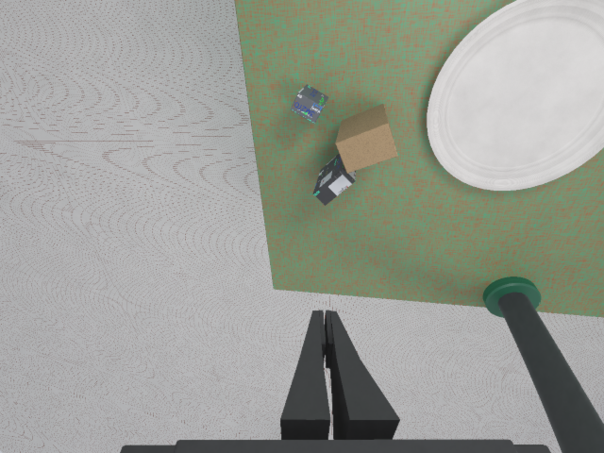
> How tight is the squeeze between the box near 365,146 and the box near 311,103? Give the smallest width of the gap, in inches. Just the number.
1.3
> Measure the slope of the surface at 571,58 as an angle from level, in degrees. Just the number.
0
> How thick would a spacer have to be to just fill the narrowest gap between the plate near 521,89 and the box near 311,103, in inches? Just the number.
5.4
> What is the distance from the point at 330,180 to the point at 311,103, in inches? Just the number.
4.0
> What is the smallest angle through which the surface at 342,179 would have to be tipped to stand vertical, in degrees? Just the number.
90
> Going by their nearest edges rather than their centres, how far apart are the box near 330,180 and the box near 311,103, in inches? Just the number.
2.6
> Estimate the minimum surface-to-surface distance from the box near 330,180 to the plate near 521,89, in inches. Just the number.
4.2
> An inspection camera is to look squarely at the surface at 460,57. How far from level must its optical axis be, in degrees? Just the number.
61
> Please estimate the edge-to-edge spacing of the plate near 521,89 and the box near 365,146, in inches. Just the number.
1.9
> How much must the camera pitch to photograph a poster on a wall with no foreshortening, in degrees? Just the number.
56
